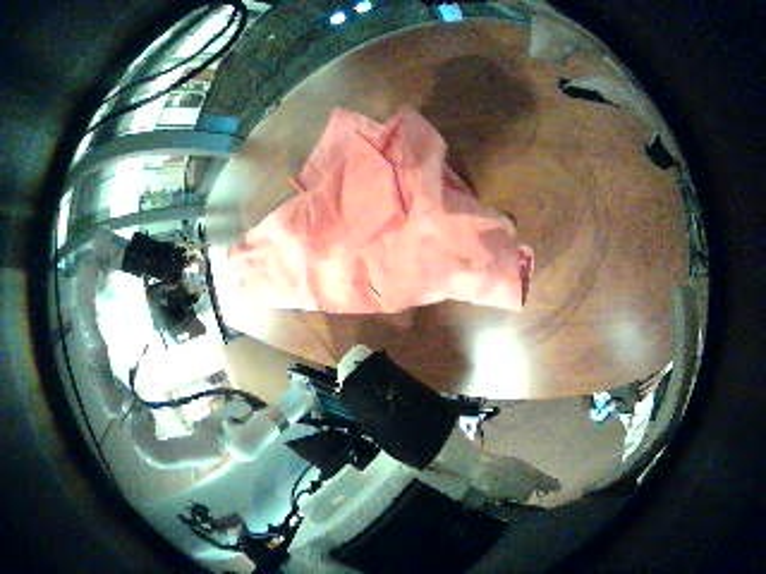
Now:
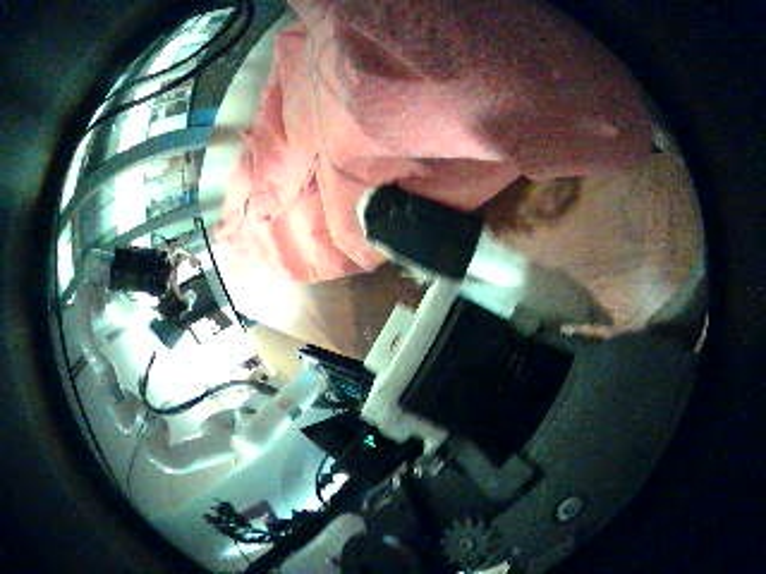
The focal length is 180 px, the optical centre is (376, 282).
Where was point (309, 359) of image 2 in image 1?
[299, 378]
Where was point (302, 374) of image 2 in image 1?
[292, 390]
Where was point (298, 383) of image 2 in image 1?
[287, 399]
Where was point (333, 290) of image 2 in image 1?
[351, 321]
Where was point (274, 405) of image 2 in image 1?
[262, 417]
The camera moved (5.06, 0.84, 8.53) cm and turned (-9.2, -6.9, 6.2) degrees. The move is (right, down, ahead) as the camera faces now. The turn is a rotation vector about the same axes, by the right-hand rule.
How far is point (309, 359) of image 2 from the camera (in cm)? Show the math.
Match in image 1: (299, 378)
Lens distortion: too large to triangulate
Depth: about 51.2 cm
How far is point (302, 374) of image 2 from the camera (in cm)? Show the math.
Match in image 1: (292, 390)
Lens distortion: too large to triangulate
Depth: about 49.8 cm
